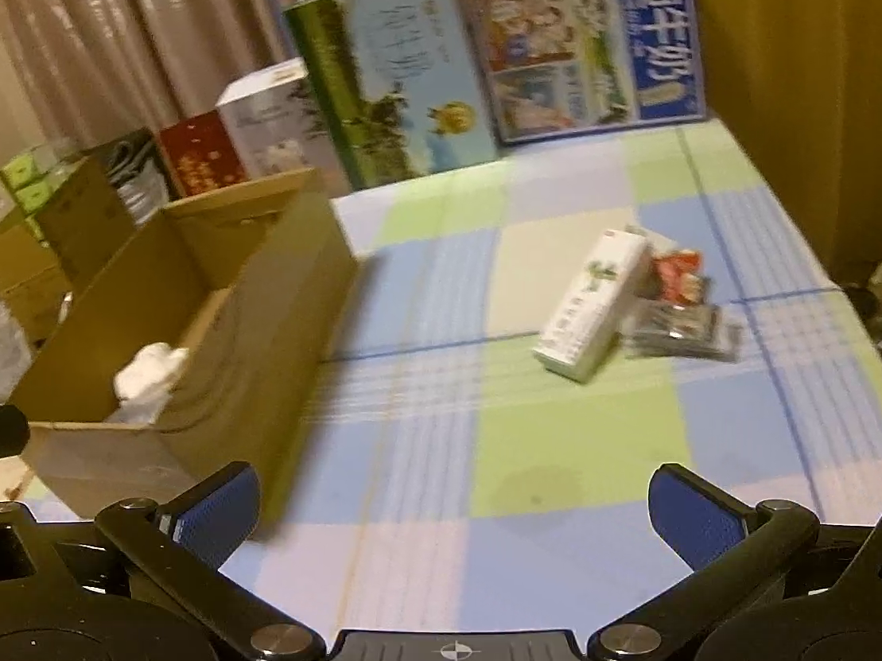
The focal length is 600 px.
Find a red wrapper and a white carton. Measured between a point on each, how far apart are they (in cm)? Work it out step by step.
Red wrapper: at (678, 273), depth ~ 45.6 cm
White carton: at (587, 313), depth ~ 44.0 cm
Difference across the image ~ 8.7 cm
Depth difference = 45.6 - 44.0 = 1.6 cm
Distance = sqrt(difference across the image**2 + depth difference**2) = sqrt(8.7**2 + 1.6**2) = 8.8 cm
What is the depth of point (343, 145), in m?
0.73
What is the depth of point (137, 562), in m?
0.07
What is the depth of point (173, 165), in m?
0.75
